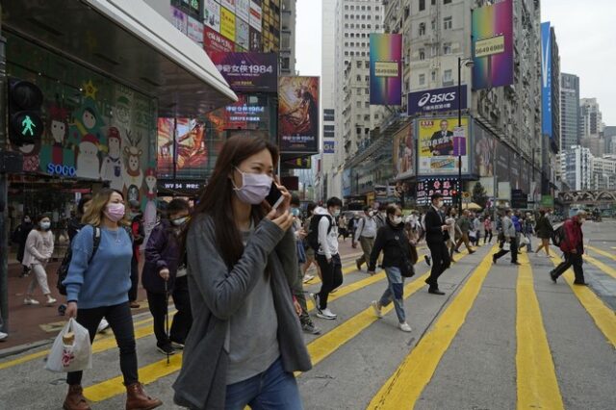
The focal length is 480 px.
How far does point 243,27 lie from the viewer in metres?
51.0

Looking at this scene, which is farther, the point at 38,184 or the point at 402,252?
the point at 38,184

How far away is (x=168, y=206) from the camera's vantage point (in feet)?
17.6

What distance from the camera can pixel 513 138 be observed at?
73.2 m

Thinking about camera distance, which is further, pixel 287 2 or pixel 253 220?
pixel 287 2

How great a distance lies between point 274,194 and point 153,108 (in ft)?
42.1

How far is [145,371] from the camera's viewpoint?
4.73m

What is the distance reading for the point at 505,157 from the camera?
6391cm

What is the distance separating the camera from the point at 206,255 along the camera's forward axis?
6.08 ft

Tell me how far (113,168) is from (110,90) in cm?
197

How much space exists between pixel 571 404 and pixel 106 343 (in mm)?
4919

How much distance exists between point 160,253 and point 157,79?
8.45 meters

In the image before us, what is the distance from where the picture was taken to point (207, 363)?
1.83 metres

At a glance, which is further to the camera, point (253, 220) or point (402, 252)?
point (402, 252)

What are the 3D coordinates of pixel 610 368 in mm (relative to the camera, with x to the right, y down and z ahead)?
(3128, 1686, 4988)

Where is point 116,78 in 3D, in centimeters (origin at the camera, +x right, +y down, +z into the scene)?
(-486, -322, 1227)

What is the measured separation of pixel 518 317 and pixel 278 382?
6464 mm

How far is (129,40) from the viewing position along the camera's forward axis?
9727mm

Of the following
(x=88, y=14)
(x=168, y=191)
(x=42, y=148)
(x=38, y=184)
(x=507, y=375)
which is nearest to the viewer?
(x=507, y=375)

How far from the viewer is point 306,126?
46000 mm

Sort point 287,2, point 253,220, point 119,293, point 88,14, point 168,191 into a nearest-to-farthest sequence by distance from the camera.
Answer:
1. point 253,220
2. point 119,293
3. point 88,14
4. point 168,191
5. point 287,2

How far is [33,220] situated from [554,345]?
56.4 feet

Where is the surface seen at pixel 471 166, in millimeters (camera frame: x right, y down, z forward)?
(16907, -4040, 50031)
